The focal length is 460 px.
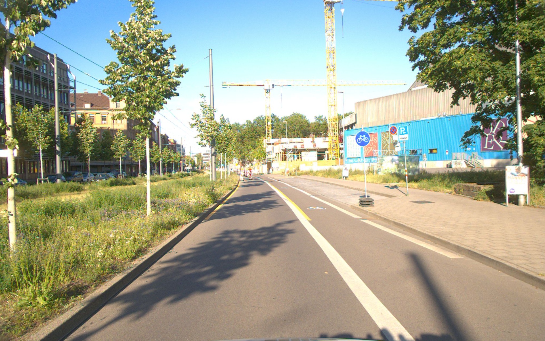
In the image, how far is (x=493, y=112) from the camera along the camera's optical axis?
2046cm

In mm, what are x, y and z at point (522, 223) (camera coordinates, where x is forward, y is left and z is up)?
(10761, -5761, -1248)

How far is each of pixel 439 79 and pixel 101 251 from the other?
1721 cm

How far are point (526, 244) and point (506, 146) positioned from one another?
31.1 ft

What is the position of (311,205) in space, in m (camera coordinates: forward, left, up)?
(19.31, -1.45, -1.49)

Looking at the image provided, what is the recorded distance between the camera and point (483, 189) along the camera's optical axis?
17.7 meters

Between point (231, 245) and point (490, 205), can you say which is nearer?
point (231, 245)

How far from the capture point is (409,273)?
6789mm

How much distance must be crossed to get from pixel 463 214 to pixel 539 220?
212 centimetres

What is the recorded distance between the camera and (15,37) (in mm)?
6163

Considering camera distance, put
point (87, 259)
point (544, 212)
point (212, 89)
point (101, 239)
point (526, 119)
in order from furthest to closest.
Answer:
point (212, 89)
point (526, 119)
point (544, 212)
point (101, 239)
point (87, 259)

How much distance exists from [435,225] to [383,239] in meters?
2.08

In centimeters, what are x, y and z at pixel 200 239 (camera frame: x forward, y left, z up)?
(987, 165, -147)

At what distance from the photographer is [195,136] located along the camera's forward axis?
31.5 meters

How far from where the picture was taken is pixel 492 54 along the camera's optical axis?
1681cm

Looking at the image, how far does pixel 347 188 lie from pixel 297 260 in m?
24.7

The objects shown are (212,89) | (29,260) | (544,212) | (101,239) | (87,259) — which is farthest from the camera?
(212,89)

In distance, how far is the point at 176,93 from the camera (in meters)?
14.1

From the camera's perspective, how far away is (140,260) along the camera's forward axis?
23.0ft

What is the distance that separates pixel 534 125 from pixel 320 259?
398 inches

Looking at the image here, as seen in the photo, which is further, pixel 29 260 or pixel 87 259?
pixel 87 259

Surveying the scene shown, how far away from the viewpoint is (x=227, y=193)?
25.5 m

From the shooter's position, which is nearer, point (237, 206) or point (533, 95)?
point (533, 95)
